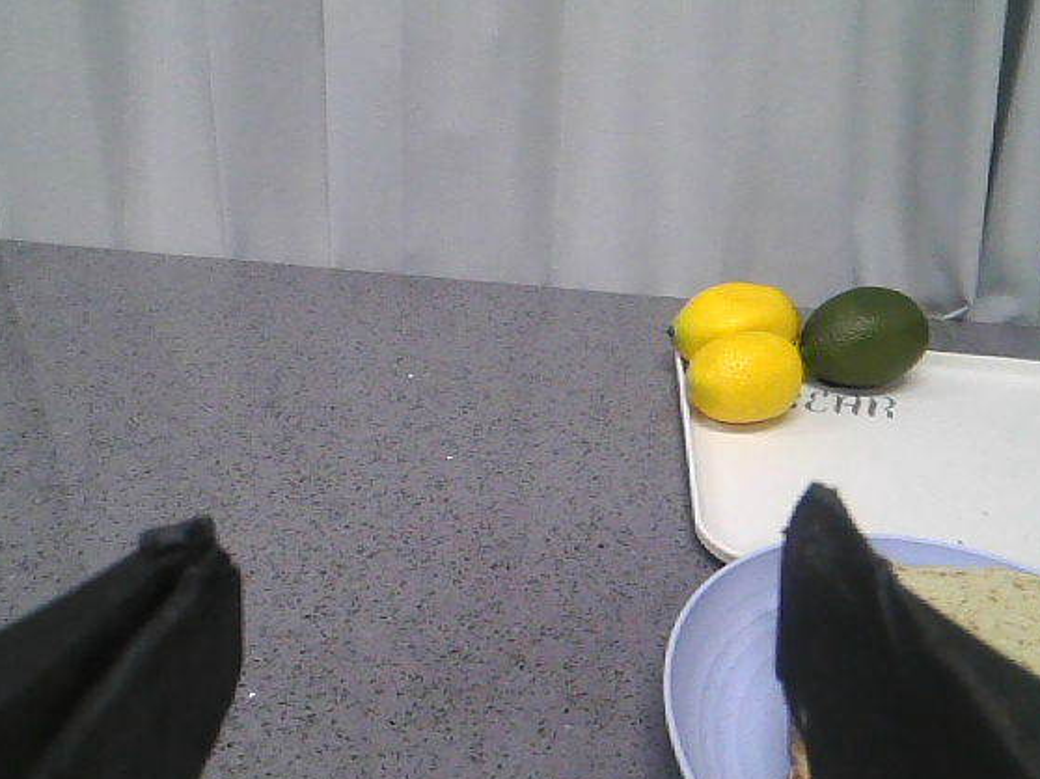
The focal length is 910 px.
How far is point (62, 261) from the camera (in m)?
0.753
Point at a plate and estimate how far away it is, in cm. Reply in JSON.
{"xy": [725, 709], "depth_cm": 36.1}
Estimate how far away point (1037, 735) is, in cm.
7.0
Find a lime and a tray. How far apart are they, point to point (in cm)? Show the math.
Lime: at (867, 336), depth ≈ 58.8 cm
Tray: at (990, 453), depth ≈ 55.6 cm
Offset in the image plane ≈ 9.6 cm
Depth offset = 58.8 - 55.6 = 3.2 cm
Straight-line distance = √(offset in the image plane² + depth offset²) = √(9.6² + 3.2²) = 10.1 cm
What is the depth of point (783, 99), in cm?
68.7
